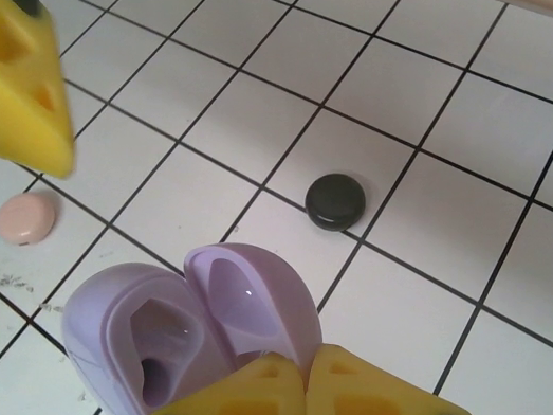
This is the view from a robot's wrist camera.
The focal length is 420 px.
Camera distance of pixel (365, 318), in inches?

Estimated at 12 inches.

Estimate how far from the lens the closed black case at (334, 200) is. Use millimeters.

Looks like 334 millimeters.

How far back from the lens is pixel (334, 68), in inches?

Looks like 16 inches.

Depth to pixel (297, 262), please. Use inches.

About 13 inches from the camera.

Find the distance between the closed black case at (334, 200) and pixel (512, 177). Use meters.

My estimate is 0.15 meters.

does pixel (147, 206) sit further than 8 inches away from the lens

yes

